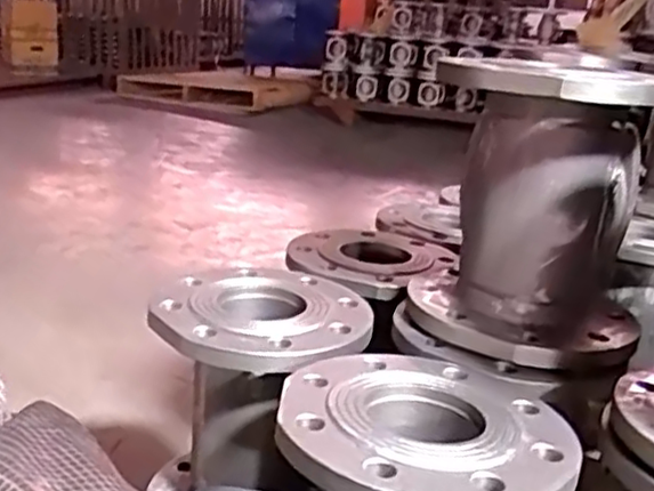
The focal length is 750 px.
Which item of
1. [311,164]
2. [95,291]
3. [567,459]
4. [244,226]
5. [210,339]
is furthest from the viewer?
[311,164]

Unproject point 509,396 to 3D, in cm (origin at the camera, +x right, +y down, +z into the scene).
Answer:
(13.0, 10.8, 54.7)

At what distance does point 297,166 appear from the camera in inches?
114.88

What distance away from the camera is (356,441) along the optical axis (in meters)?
0.46

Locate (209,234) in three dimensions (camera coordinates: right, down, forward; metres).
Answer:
(-0.321, -0.030, 2.048)

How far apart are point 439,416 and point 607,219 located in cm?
22.0

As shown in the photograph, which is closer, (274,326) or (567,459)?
(567,459)

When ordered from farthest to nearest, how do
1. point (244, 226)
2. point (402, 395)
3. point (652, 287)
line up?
point (244, 226) > point (652, 287) > point (402, 395)

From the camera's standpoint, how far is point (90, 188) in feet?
7.77

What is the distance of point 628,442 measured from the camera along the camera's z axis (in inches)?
18.58

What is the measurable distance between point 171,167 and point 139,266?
883mm

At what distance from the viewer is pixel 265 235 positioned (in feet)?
6.82

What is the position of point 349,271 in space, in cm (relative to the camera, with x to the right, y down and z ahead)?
(2.3, 2.6, 77.8)

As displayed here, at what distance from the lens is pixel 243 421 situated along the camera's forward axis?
0.62m

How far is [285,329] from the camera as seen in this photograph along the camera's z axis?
62.0 cm

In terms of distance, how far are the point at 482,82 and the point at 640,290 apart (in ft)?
1.93

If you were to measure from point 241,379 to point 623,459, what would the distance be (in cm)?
29.8

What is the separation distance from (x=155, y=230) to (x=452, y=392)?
161.9 centimetres

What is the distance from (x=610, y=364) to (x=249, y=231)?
154.3 cm

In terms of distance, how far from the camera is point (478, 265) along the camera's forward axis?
62.9cm

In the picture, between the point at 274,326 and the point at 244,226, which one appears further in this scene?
the point at 244,226

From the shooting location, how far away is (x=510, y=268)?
62.0 cm

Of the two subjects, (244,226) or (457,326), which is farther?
(244,226)
